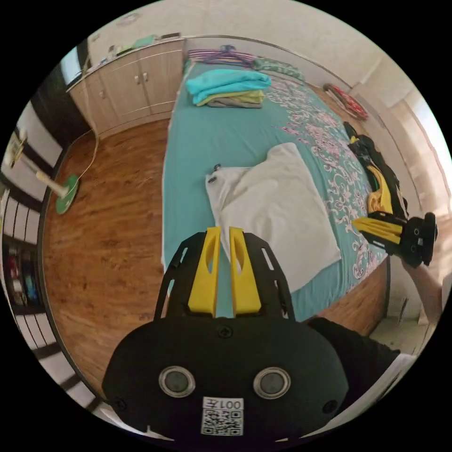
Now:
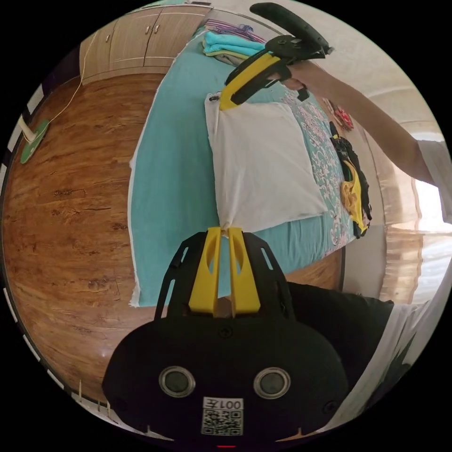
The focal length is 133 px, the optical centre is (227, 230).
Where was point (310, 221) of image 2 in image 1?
[324, 272]
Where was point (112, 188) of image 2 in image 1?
[153, 238]
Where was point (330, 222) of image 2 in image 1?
[353, 257]
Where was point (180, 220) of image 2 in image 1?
hidden
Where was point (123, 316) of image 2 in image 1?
hidden
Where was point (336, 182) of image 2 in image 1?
[361, 201]
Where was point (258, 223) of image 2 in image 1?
hidden
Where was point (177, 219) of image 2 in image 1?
hidden
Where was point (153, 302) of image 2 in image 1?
hidden
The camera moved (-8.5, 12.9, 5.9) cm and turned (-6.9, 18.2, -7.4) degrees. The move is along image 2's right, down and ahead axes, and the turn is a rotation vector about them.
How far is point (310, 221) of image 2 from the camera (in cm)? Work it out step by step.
In image 1: (324, 272)
Lens distortion: too large to triangulate
Depth by eye ≈ 33.8 cm
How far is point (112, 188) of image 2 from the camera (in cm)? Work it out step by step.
In image 1: (153, 238)
Lens distortion: too large to triangulate
Depth by eye ≈ 57.4 cm
